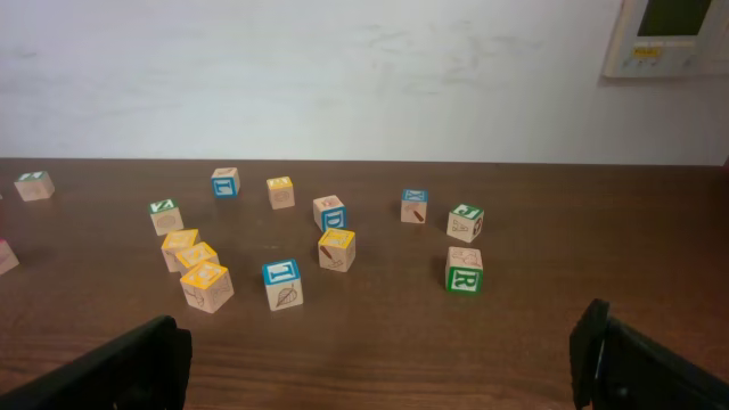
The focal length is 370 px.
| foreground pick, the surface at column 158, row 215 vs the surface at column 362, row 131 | surface at column 158, row 215 |
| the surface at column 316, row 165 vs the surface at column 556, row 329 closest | surface at column 556, row 329 |
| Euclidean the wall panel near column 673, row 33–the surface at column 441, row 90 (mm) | 321 |
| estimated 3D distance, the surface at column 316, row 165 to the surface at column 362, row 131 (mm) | 96 |
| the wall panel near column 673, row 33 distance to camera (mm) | 508 |
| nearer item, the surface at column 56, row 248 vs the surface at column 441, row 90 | surface at column 56, row 248 |
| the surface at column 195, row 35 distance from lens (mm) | 542 |
